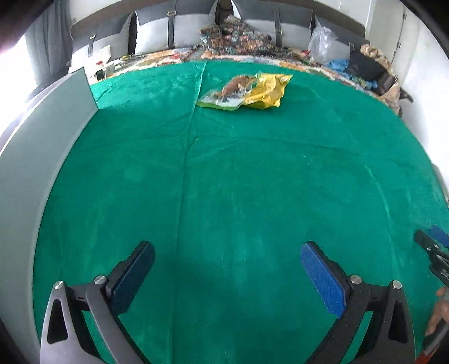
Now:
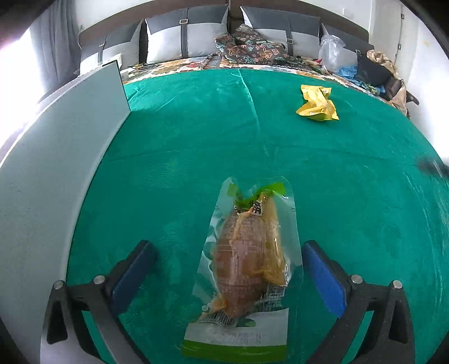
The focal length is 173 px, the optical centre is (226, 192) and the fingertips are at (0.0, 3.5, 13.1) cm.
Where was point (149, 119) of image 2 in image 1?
[108, 117]
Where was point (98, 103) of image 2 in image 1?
[64, 109]
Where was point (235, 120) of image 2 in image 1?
[174, 113]
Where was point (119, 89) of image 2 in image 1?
[85, 93]
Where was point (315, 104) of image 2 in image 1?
[262, 92]
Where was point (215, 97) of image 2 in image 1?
[167, 92]
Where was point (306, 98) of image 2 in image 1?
[259, 87]
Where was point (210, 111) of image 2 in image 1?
[158, 105]
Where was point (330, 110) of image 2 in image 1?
[276, 97]
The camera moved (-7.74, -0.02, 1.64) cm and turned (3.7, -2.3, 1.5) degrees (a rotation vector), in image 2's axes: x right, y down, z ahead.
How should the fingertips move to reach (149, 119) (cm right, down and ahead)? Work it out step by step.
Same point in image 1: (108, 117)
Lens distortion: too large to triangulate
Depth ~ 21.4 cm
Right of the camera ~ -11.1 cm
Down from the camera ~ -10.6 cm
Offset = (right, down, depth) - fingertips = (-11.1, -10.6, 21.4) - (0.0, 3.5, 13.1) = (-11.1, -14.1, 8.3) cm
Is that point where the fingertips would close? no
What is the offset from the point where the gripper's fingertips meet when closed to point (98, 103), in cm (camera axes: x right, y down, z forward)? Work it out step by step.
Same point in image 1: (64, 109)
Lens distortion: too large to triangulate
Depth ~ 14.4 cm
Right of the camera ~ -15.5 cm
Down from the camera ~ -10.8 cm
Offset = (right, down, depth) - fingertips = (-15.5, -10.8, 14.4) - (0.0, 3.5, 13.1) = (-15.5, -14.3, 1.3) cm
Is that point where the fingertips would close? no
